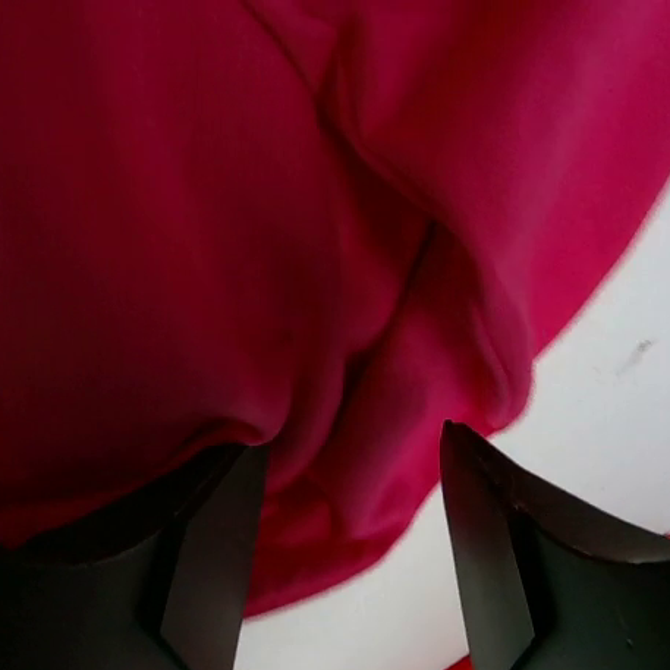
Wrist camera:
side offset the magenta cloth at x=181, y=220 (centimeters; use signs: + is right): -2.9
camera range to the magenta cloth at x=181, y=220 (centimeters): 9.9
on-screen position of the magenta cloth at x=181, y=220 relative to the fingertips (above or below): above
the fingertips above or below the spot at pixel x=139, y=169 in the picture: below
